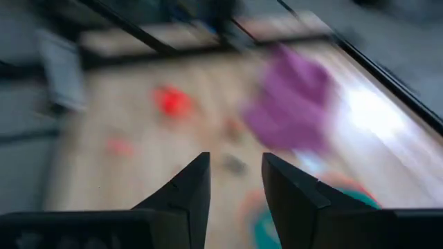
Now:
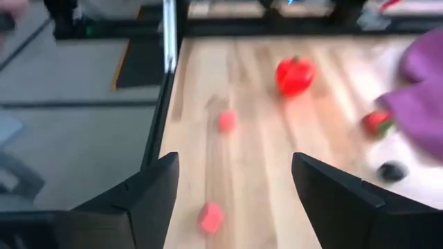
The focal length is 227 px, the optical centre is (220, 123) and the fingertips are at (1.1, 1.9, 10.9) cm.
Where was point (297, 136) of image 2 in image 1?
[176, 147]
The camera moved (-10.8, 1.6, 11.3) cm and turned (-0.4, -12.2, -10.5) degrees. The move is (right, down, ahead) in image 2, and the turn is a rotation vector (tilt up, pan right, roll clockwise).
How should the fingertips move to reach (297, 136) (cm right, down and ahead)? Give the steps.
Match in image 1: (176, 147)
Lens distortion: small
With the camera's turn undone = (176, 147) rotated by (0.4, 12.2, 10.5) degrees = (221, 141)
Parallax in x = 221 - 297 = -76 px
Pixels from centre = 221 - 220 = 1 px
Depth = (focal length · move right - pixels from centre · move ahead) / parallax = (227 · (-10.8) - 1 · 11.3) / (-76) = (-2451.6 - 11.3) / (-76) = -2462.9 / (-76) = 32.4 cm
Right of the camera = (x - centre x) · depth / focal length = (297 - 220) · 32.4 / 227 = 11.0 cm
Down from the camera = (y - centre y) · depth / focal length = (136 - 123) · 32.4 / 227 = 1.9 cm
From the fingertips = (right, down, depth) - fingertips = (11.0, 1.9, 32.4) - (1.1, 1.9, 10.9) = (9.9, 0.0, 21.5) cm
Would closing now pinch that exact spot? no
